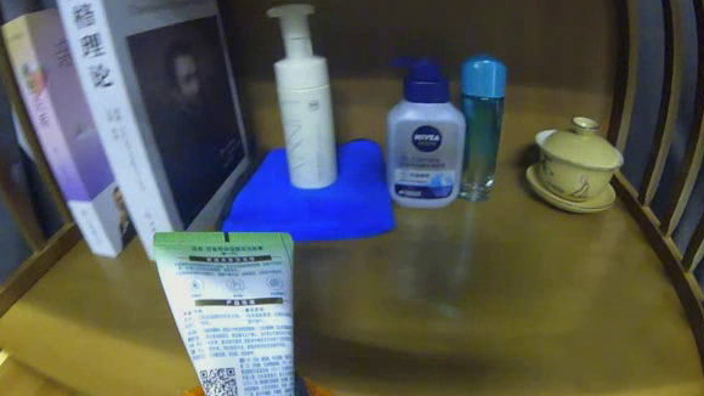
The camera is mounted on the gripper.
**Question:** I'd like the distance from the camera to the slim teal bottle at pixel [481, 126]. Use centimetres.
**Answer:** 31 centimetres

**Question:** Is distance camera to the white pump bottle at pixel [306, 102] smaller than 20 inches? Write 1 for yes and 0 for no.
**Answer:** 1

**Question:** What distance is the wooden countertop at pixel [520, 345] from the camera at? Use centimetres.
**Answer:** 21 centimetres

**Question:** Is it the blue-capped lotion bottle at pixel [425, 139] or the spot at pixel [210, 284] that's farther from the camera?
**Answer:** the blue-capped lotion bottle at pixel [425, 139]

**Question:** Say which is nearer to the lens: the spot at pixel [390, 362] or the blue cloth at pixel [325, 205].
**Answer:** the spot at pixel [390, 362]

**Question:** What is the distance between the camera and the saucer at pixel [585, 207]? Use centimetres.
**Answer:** 31 centimetres

